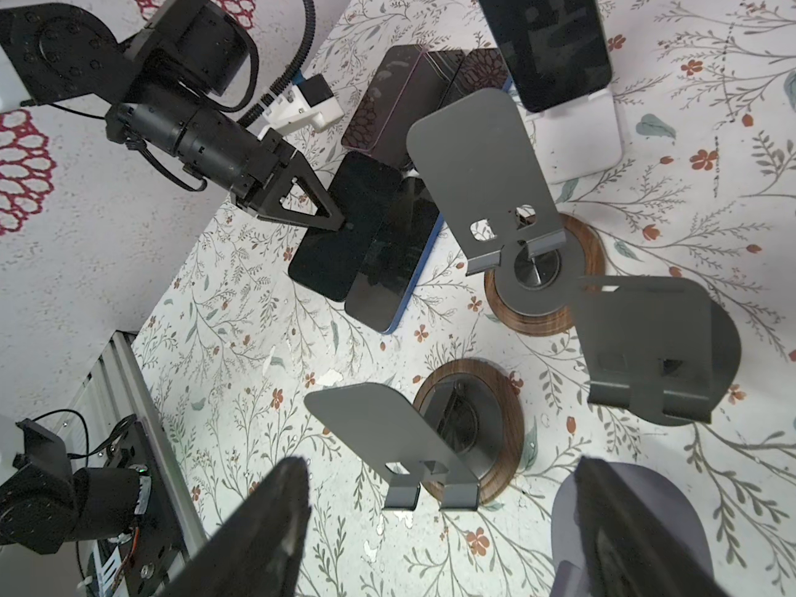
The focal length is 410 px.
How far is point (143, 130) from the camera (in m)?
0.351
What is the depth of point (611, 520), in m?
0.076
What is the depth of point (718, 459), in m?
0.224
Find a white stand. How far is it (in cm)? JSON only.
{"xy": [576, 129], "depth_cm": 34.4}
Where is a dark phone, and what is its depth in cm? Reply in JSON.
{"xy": [330, 254], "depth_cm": 45.2}
